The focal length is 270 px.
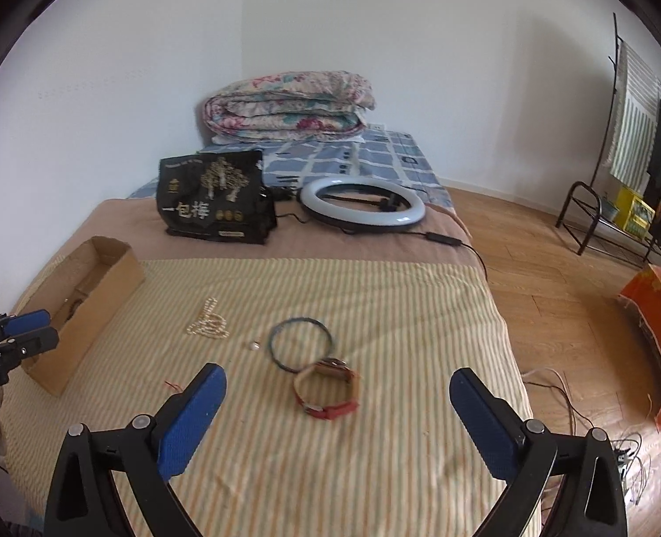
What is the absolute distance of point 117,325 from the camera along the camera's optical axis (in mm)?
296

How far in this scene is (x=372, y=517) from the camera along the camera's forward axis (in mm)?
150

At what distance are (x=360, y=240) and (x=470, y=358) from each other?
0.866 feet

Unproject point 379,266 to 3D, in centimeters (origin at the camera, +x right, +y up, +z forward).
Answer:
(7.4, 0.4, 40.2)

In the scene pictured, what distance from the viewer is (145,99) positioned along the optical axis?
2.252 feet

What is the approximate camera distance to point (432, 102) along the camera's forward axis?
1.38m

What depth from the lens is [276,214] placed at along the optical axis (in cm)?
53.3

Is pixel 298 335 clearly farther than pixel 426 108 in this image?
No

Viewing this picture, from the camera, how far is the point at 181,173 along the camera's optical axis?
0.42m

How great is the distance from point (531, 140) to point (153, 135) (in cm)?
220.1

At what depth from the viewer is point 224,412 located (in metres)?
0.23

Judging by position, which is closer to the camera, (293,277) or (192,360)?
(192,360)

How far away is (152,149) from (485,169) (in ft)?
6.33

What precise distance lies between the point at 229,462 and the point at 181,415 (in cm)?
18.5

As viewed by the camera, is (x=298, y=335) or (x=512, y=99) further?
(x=512, y=99)

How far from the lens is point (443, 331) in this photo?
1.009 ft

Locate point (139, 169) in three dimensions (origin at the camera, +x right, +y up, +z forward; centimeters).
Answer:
(-70.3, 37.9, 77.3)
